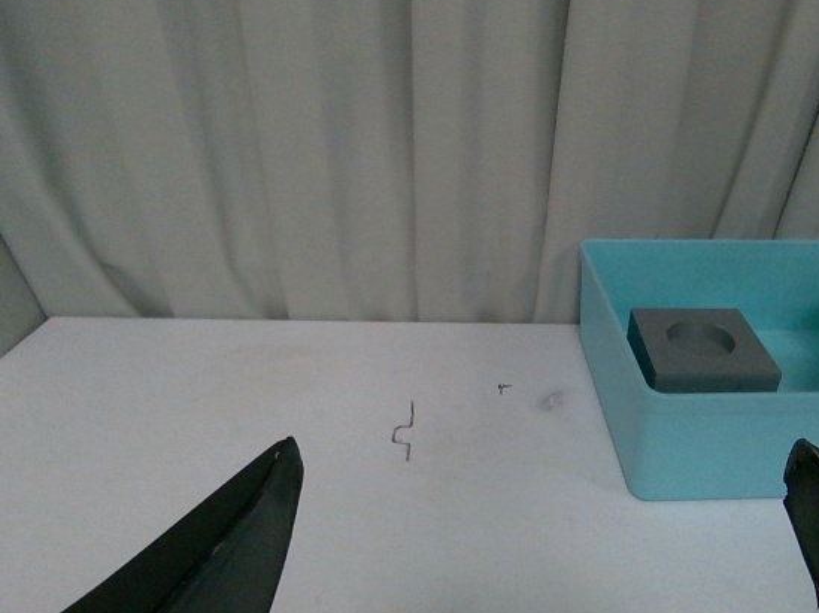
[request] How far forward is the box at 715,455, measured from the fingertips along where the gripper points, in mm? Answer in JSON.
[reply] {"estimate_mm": 219}
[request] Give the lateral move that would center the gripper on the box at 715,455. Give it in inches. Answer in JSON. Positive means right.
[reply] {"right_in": 5.9}
